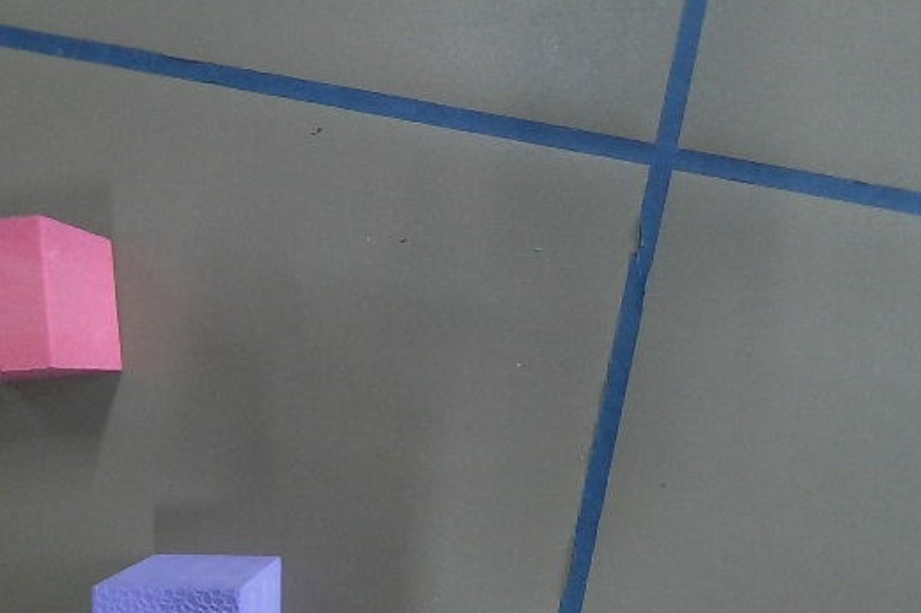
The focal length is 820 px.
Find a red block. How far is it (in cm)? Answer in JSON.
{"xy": [13, 296], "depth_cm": 32.9}
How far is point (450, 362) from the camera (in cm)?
37.8
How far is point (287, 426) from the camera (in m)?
0.38
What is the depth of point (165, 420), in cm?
38.5
